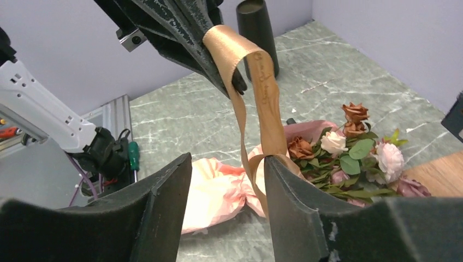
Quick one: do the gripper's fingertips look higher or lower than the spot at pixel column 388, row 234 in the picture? Higher
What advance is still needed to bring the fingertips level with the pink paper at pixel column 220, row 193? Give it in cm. Around 11.5 cm
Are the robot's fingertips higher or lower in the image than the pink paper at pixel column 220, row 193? Higher
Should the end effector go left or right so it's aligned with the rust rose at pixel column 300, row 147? Right
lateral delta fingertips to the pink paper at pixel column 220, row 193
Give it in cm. Left by 2.3 cm
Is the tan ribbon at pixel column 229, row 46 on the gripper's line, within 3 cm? No
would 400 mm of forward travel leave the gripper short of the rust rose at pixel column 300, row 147 No
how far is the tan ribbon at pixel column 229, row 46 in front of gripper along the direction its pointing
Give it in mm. Around 15 mm
